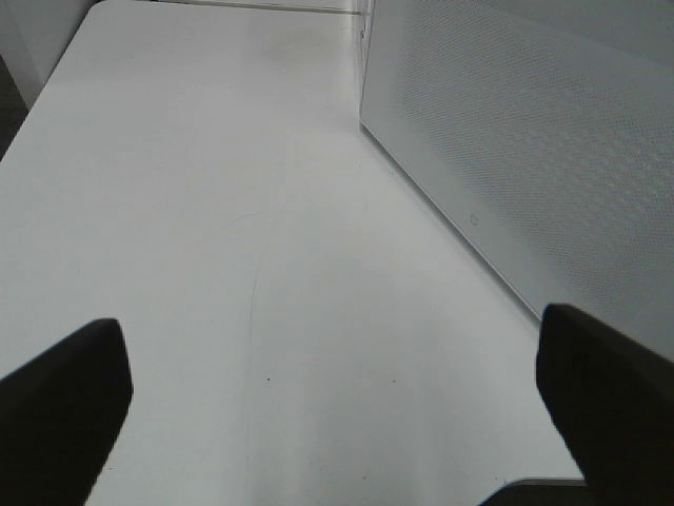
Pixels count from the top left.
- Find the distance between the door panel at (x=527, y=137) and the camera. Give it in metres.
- Approx. 0.346 metres.
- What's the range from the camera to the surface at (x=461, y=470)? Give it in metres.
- Approx. 0.338 metres.
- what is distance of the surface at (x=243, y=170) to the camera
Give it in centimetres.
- Approx. 49.9 centimetres.
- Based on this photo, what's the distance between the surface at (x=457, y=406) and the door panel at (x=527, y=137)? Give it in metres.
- Approx. 0.190 metres.
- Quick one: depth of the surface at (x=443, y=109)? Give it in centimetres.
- Approx. 41.3 centimetres.
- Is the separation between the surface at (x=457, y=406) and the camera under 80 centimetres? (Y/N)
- Y.
